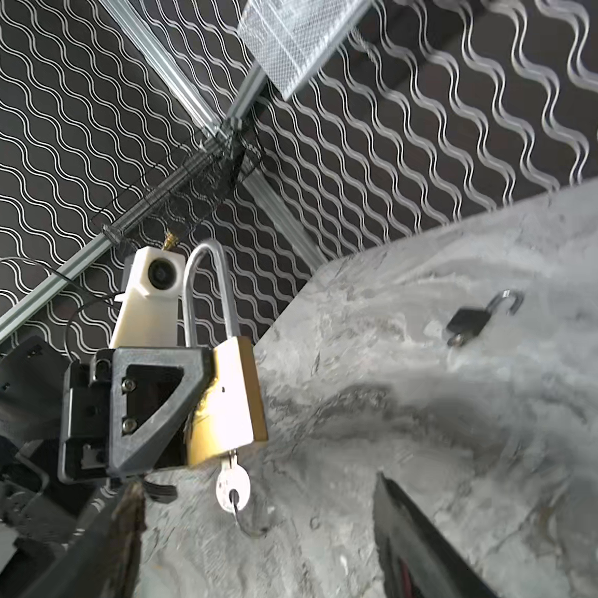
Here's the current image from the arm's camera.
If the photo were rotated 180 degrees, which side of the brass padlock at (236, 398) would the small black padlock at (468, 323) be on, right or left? left
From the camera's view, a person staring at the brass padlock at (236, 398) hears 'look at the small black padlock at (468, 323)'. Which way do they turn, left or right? right
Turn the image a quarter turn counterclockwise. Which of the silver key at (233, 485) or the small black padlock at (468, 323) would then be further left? the small black padlock
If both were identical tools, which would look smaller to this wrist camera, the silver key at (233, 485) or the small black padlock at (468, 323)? the small black padlock
